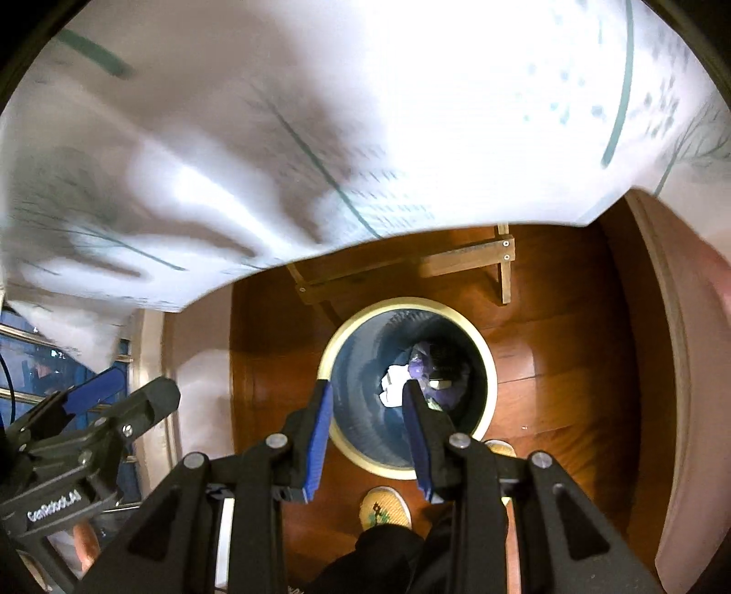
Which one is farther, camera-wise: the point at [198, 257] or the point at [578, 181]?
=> The point at [198, 257].
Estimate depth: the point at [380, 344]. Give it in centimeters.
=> ~47.8cm.
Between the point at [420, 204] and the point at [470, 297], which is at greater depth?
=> The point at [470, 297].
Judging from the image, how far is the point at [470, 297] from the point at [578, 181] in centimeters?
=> ~48.8cm.
